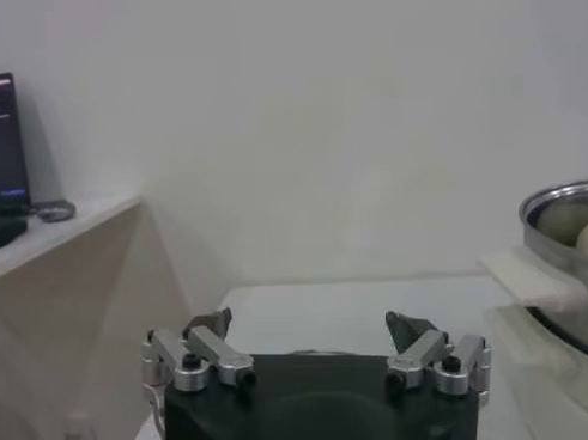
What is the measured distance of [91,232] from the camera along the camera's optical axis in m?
0.810

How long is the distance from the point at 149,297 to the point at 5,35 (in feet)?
1.857

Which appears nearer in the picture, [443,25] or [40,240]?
[40,240]

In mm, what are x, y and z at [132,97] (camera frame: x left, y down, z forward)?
(295, -224, 718)

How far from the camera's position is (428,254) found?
2.330ft

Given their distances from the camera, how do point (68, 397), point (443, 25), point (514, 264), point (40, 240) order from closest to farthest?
1. point (514, 264)
2. point (40, 240)
3. point (443, 25)
4. point (68, 397)

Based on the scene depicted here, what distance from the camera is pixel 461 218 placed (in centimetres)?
68.4

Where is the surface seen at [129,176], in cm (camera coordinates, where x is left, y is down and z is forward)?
(31.8, -8.4, 76.3)

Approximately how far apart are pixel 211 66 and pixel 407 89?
0.335 metres

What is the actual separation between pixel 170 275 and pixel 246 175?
0.271 m

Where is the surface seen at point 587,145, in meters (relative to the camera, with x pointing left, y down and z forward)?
(-0.469, -0.119, 0.622)

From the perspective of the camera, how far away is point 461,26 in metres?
0.606

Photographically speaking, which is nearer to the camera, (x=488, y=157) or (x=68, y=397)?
(x=488, y=157)

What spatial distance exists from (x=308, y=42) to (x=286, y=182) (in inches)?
9.32

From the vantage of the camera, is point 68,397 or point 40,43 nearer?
point 40,43

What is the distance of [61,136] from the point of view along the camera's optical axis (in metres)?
0.763

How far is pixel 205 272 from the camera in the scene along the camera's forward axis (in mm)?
795

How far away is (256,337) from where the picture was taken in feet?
1.981

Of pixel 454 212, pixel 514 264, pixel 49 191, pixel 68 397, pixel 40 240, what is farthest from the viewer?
pixel 68 397

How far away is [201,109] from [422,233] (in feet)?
1.481

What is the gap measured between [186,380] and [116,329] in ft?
2.694

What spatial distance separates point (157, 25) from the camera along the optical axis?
677 mm

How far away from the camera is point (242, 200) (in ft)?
2.424
